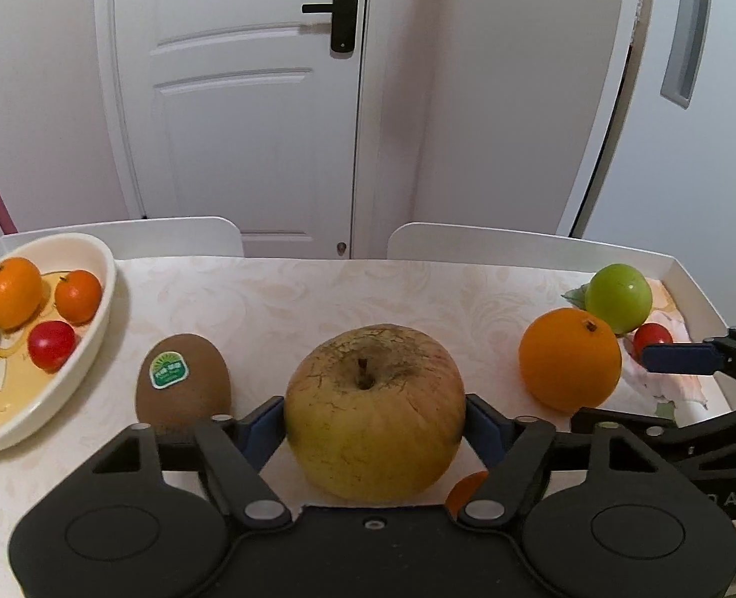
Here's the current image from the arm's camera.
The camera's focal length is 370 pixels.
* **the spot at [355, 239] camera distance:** 130 cm
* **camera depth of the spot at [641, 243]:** 35 cm
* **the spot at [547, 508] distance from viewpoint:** 6 cm
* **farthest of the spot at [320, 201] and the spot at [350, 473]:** The spot at [320, 201]
